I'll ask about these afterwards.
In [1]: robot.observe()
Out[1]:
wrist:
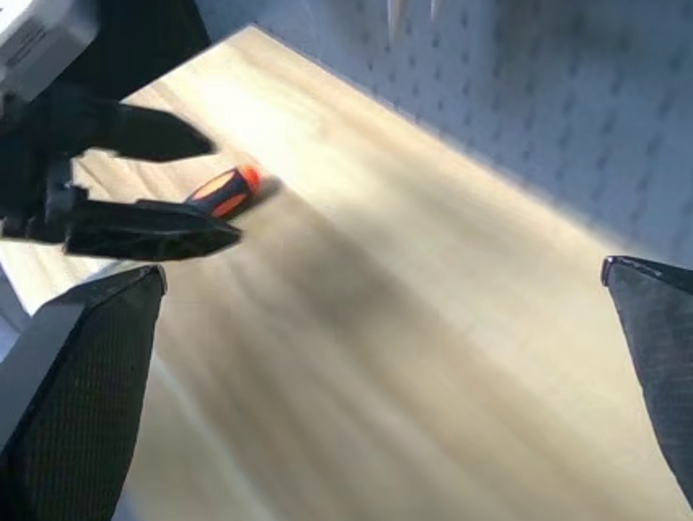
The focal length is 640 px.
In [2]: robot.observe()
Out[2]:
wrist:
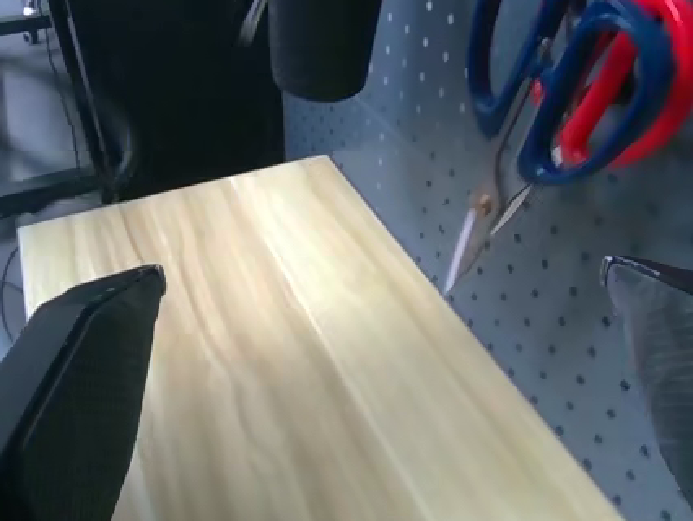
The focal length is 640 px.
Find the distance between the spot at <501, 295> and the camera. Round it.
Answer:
16 in
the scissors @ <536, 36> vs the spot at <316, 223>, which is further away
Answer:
the spot at <316, 223>
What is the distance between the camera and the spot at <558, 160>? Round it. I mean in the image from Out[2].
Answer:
11 in
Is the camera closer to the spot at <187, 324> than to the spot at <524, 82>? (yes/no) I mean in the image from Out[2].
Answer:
no
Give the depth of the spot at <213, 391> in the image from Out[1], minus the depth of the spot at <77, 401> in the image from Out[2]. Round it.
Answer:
11 in
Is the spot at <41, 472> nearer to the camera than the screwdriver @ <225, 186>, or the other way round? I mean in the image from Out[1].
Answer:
the spot at <41, 472>
